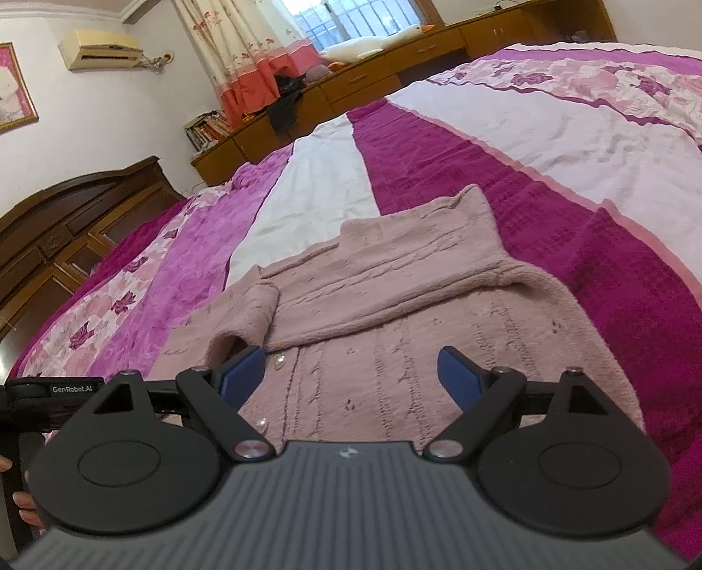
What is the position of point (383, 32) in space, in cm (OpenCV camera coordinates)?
(29.1, -218.6, 237.4)

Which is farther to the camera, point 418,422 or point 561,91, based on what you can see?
point 561,91

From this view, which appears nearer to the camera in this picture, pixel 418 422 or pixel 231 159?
pixel 418 422

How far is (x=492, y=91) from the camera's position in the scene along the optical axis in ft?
2.10

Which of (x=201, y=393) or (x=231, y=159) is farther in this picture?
(x=231, y=159)

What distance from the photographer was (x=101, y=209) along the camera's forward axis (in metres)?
1.29

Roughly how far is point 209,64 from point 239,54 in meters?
0.30

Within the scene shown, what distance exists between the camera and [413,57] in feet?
6.50

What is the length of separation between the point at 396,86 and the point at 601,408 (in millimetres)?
2481

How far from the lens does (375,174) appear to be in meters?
0.57

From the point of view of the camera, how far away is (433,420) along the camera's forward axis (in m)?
0.17

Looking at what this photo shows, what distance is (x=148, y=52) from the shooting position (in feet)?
6.80

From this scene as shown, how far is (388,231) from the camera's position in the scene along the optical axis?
383 mm

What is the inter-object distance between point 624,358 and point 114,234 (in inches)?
66.66

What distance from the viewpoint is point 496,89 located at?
2.109ft

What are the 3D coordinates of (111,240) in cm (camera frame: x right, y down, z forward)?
(-109.9, -15.3, 120.8)

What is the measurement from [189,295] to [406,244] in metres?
0.44

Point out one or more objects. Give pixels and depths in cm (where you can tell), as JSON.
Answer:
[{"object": "cardigan", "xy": [395, 316], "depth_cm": 25.0}, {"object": "pearl buttons", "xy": [278, 361], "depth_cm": 27.4}, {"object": "dark wardrobe", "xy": [66, 232]}]
